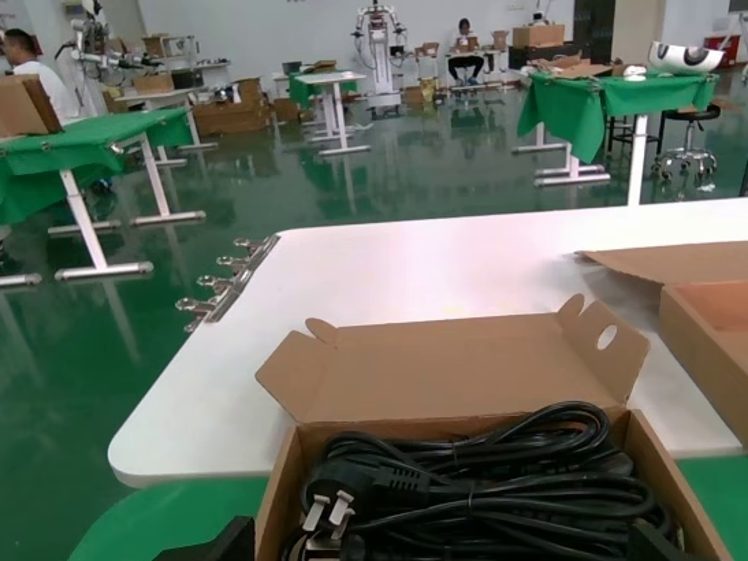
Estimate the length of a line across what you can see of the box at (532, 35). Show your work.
Actual size ≈ 46.4 cm
Edge pixels: (513, 37), (563, 34)
Size in pixels = √((563 - 513)² + (37 - 34)²) = 50 px
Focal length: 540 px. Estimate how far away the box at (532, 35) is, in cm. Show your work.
Distance = focal length · actual size / size in pixels = 540 · 46.4 / 50 = 501.1 cm
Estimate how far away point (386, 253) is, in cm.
73.5
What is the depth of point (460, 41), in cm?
579.9
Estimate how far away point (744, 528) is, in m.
0.316
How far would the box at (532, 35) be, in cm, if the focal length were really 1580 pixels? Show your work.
Distance = focal length · actual size / size in pixels = 1580 · 46.4 / 50 = 1466.2 cm
